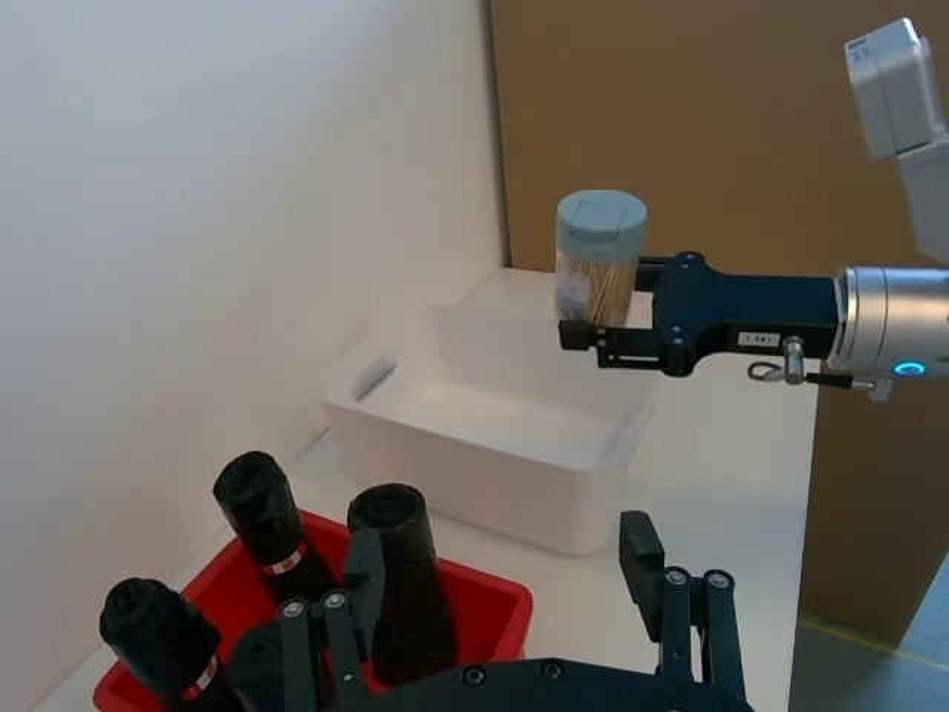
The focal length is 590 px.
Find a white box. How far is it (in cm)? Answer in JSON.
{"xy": [463, 404], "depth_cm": 68.7}
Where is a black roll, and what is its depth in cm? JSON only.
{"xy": [252, 488], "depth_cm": 37.7}
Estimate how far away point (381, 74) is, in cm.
67.5
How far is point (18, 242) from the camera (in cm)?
38.1
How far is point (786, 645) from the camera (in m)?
0.415
